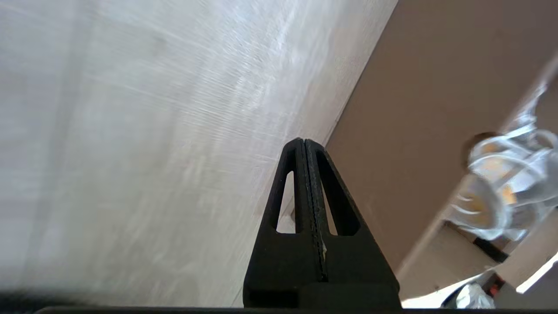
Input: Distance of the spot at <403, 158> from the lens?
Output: about 7.7 in
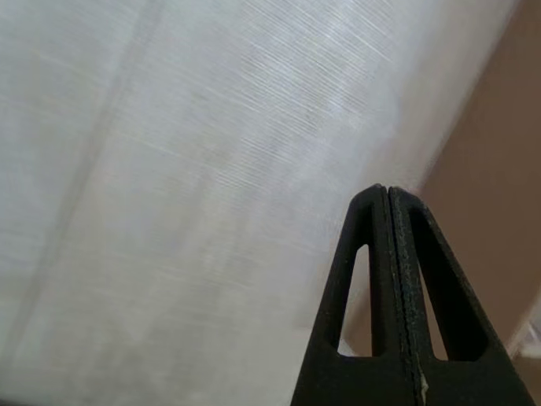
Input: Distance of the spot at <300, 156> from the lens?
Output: about 10.7 in
